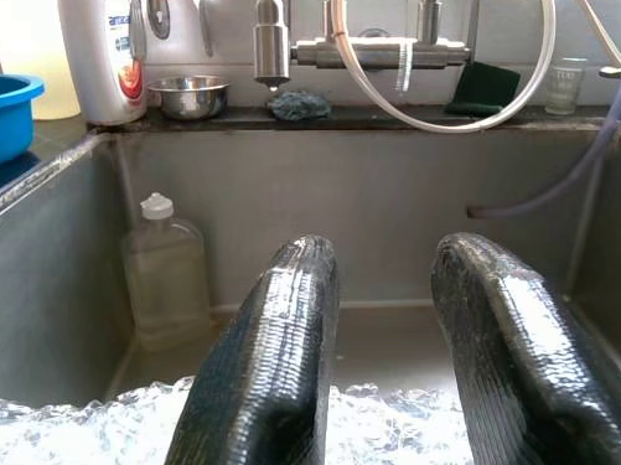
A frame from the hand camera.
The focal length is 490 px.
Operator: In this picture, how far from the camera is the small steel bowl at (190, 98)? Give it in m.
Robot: 0.496 meters
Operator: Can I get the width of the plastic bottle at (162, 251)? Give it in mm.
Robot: 74 millimeters
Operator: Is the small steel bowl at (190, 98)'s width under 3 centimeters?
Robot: no
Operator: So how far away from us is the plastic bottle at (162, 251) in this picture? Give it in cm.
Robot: 48.9 centimeters
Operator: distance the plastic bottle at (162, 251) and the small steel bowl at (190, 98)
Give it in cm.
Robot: 15.6 centimeters
